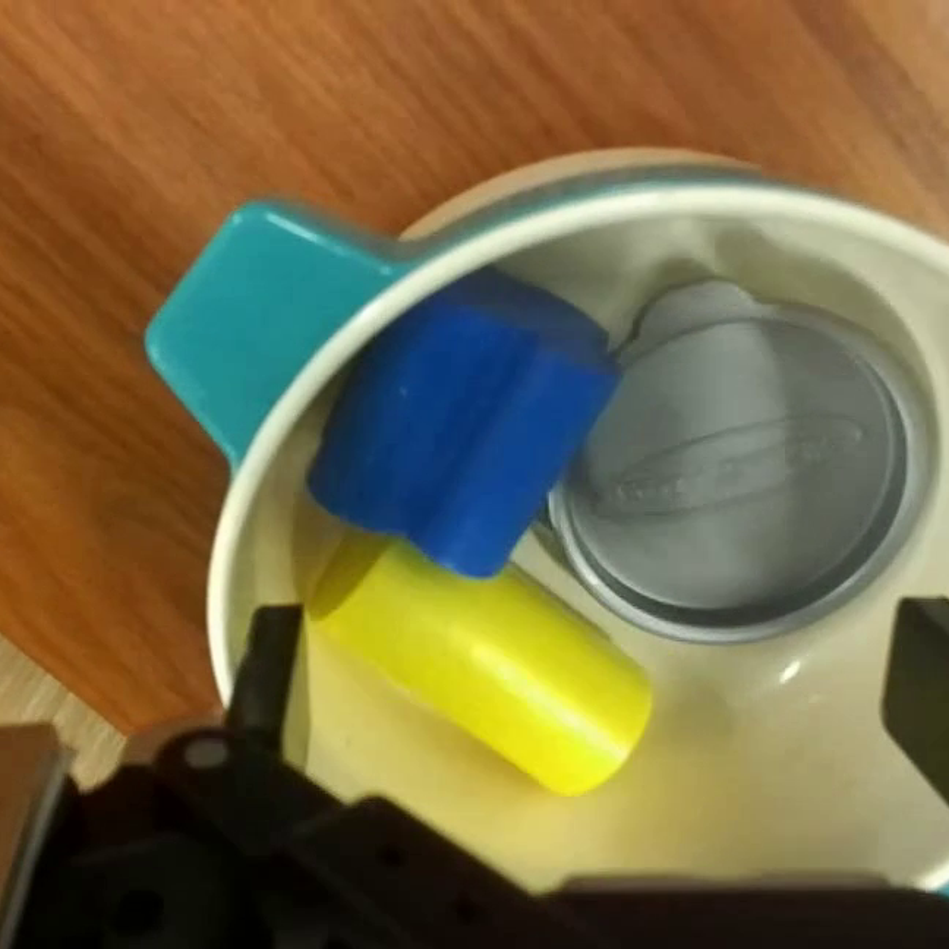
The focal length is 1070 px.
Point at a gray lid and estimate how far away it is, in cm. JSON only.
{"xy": [732, 510], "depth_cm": 20.1}
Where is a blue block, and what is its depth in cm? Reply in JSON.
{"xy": [485, 375], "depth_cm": 15.9}
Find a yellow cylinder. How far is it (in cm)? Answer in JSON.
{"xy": [478, 642], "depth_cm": 18.6}
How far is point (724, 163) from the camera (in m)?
0.176
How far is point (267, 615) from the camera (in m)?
0.149
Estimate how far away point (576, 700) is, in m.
0.192
